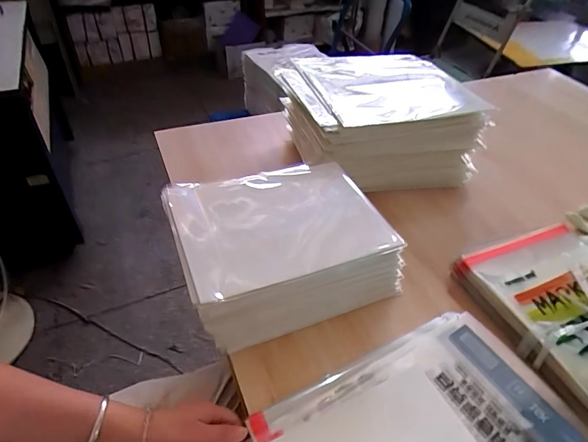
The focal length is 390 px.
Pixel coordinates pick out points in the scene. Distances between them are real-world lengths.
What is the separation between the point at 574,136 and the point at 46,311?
175.0 cm

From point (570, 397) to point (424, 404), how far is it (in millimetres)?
176

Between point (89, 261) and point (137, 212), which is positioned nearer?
point (89, 261)

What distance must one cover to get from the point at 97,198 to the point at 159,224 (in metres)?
0.349

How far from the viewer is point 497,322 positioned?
55.3 cm

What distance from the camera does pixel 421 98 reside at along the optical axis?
72.6 cm

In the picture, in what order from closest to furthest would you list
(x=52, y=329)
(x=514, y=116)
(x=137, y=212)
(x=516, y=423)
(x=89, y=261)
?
(x=516, y=423), (x=514, y=116), (x=52, y=329), (x=89, y=261), (x=137, y=212)

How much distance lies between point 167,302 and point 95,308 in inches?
10.30

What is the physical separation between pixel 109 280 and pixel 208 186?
3.718 feet

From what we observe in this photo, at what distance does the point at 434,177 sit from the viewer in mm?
756

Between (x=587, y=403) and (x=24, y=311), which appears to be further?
(x=24, y=311)

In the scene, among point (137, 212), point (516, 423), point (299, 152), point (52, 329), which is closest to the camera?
point (516, 423)

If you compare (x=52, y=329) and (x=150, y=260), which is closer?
(x=52, y=329)

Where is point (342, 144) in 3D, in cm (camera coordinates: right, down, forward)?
(7.9, -12.6, 65.7)

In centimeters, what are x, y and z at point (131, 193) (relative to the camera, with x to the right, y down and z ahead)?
(-83.7, -14.1, 200.8)

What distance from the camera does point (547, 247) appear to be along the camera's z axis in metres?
0.627

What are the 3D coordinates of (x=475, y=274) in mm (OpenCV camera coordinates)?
(262, 77, 572)

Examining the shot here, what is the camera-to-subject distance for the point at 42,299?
143.3 cm

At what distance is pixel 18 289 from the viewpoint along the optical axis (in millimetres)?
1443

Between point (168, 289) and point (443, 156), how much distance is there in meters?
1.177

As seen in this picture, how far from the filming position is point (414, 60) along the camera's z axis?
2.892 ft

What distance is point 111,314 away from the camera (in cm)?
142.6

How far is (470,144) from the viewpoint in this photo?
71.6cm
